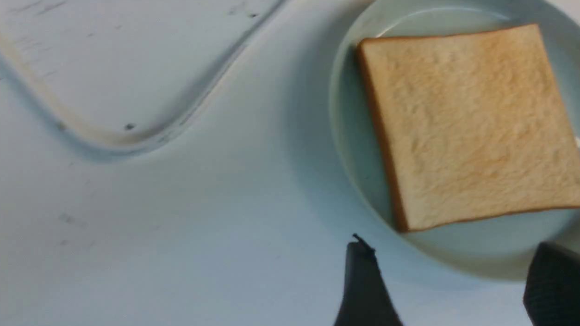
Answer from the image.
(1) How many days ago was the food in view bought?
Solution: Can't tell from the photo.
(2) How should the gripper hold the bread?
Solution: Gently, so it doesn't get squashed.
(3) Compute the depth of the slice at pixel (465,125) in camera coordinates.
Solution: Around 234 millimetres.
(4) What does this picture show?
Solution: A slice of bread sits on a pale round plate on a white surface, with a raised pale edge or strip at the upper left and dark gripper tips at the bottom.
